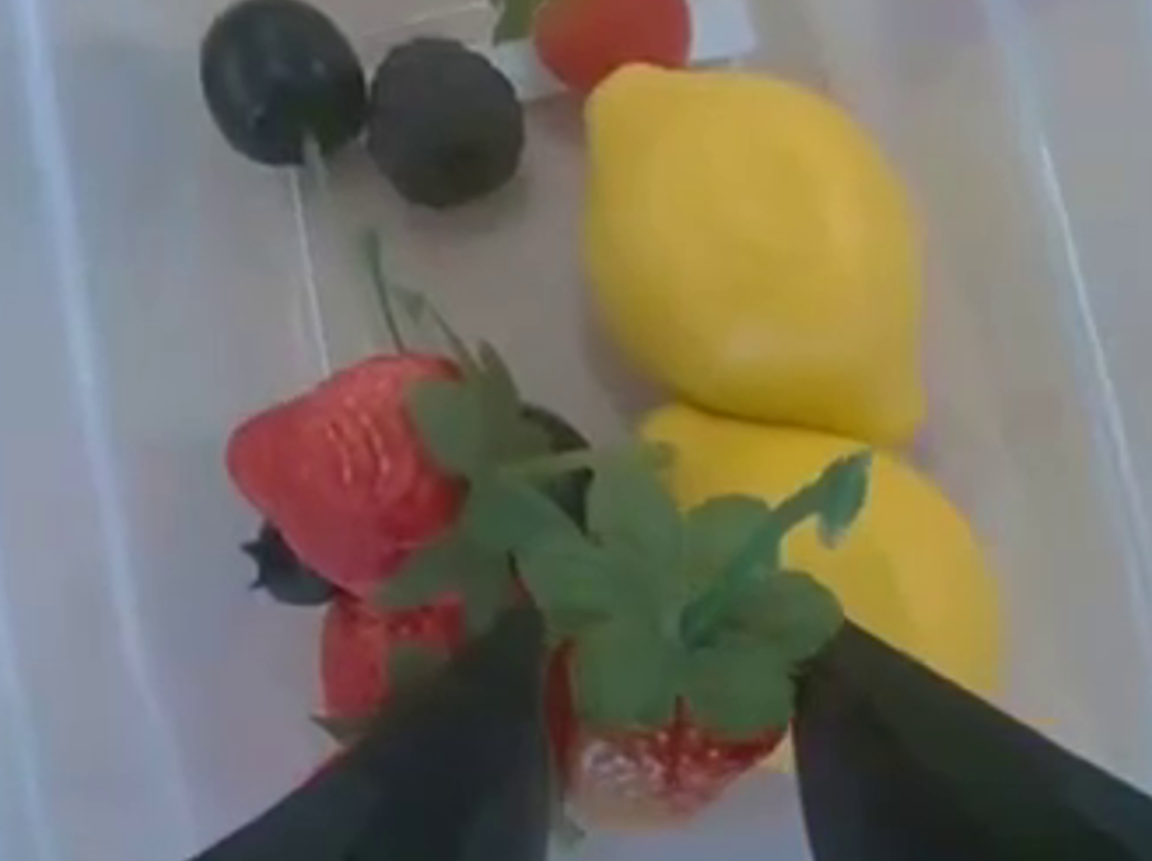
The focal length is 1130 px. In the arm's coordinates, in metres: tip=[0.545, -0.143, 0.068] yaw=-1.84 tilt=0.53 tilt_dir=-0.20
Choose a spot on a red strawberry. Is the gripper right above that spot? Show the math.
Red strawberry: pixel (656, 747)
Going straight down, the gripper lands at: (670, 689)
Offset right in the image ≈ -0.002 m
Offset up in the image ≈ -0.005 m
Image right, in the arm's axes = (cos(yaw), sin(yaw)) = (cos(-1.84), sin(-1.84)) = (-0.266, -0.964)
Image up, in the arm's axes = (-sin(yaw), cos(yaw)) = (0.964, -0.266)
Move = offset right × image right + offset up × image up = -0.002 × (-0.266, -0.964) + (-0.005) × (0.964, -0.266) = (-0.004, 0.003) m
New position = tip + move = (0.545, -0.143) + (-0.004, 0.003) = (0.541, -0.140) m
Distance to move = √((-0.004)² + 0.003²) = 0.005 m
Lined up (within 0.02 m)? 0.005 < 0.02, so yes
